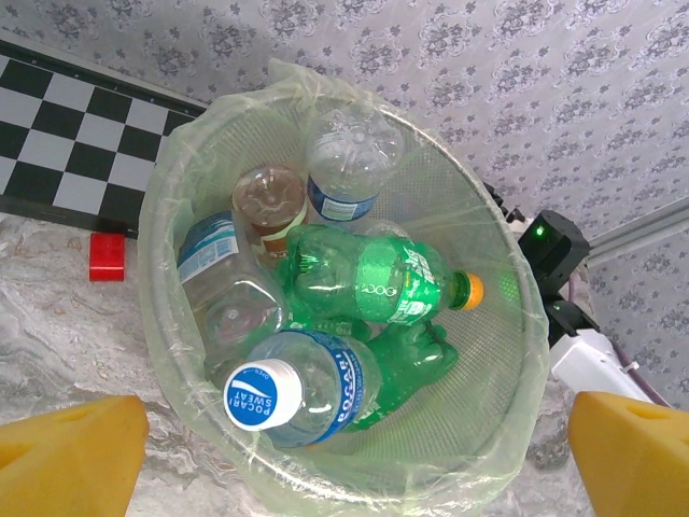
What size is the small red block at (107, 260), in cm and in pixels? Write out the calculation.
Actual size ≈ 4.9 cm
Edge pixels: (107, 234), (107, 280)
Size in pixels = 280 − 234 = 46 px
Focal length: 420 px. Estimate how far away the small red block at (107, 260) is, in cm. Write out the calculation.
Distance = focal length × actual size ÷ size in pixels = 420 × 4.9 ÷ 46 = 44.7 cm
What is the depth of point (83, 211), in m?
0.422
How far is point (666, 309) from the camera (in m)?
0.787
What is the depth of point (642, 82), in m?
0.550
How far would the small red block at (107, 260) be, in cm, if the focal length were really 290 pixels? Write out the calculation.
Distance = focal length × actual size ÷ size in pixels = 290 × 4.9 ÷ 46 = 30.9 cm
